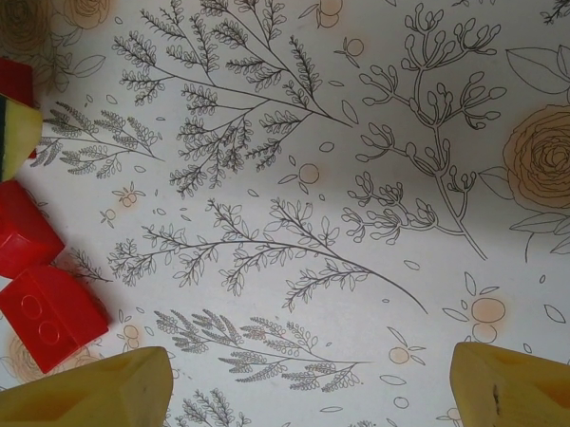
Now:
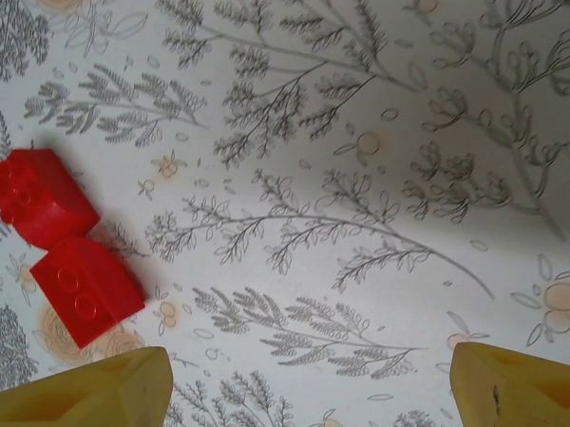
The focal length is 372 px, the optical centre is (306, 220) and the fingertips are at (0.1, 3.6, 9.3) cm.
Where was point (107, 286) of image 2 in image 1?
[70, 312]
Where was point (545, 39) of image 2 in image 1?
[457, 80]
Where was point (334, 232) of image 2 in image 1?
[282, 255]
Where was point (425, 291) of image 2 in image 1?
[366, 308]
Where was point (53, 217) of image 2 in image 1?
[17, 247]
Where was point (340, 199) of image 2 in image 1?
[286, 225]
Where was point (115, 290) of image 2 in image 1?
[78, 316]
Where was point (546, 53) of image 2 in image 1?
[459, 93]
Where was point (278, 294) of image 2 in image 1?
[233, 314]
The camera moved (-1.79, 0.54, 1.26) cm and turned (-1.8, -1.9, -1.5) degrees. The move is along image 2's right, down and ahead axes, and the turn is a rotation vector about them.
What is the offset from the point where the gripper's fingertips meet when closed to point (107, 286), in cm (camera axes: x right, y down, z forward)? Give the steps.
In image 1: (70, 312)
Lens distortion: small
Corrected for the turn = (70, 312) rotated by (1.8, 1.9, 1.5) degrees = (86, 292)
Shift in x = 86 − 107 = -21 px
Pixels from centre = 86 − 306 = -220 px
Depth = (focal length × move right − pixels from centre × move ahead) ÷ shift = (372 × (-1.79) − (-220) × 1.26) ÷ (-21) = (-665.88 − (-277.2)) ÷ (-21) = -388.68 ÷ (-21) = 18.5 cm
Right of the camera = (x − centre x) × depth ÷ focal length = (107 − 306) × 18.5 ÷ 372 = -9.9 cm
Down from the camera = (y − centre y) × depth ÷ focal length = (286 − 220) × 18.5 ÷ 372 = 3.3 cm
From the fingertips = (right, down, depth) − fingertips = (-9.9, 3.3, 18.5) − (0.1, 3.6, 9.3) = (-10.0, -0.3, 9.2) cm
Between the fingers? no
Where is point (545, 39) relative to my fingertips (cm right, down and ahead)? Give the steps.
In image 1: (457, 80)
Lens distortion: small
Corrected for the turn = (457, 80) rotated by (1.8, 1.9, 1.5) degrees = (477, 69)
Shift in x = 477 − 545 = -68 px
Pixels from centre = 477 − 306 = 171 px
Depth = (focal length × move right − pixels from centre × move ahead) ÷ shift = (372 × (-1.79) − 171 × 1.26) ÷ (-68) = (-665.88 − 215.46) ÷ (-68) = -881.34 ÷ (-68) = 13.0 cm
Right of the camera ≈ 8.5 cm
Down from the camera ≈ -6.4 cm
From the fingertips = (right, down, depth) − fingertips = (8.5, -6.4, 13.0) − (0.1, 3.6, 9.3) = (8.4, -10.0, 3.7) cm
Between the fingers? no
